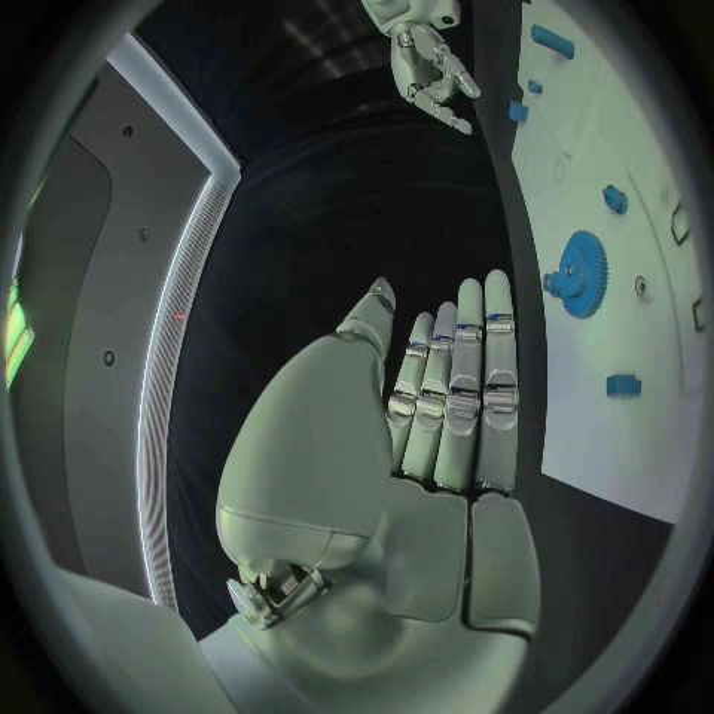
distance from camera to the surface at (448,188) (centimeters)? 58.9 cm
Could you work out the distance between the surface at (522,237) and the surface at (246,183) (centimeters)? 153.0 cm
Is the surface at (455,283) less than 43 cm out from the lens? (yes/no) no
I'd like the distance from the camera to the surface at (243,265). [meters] 0.861 m
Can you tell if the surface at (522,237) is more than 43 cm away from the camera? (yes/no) no
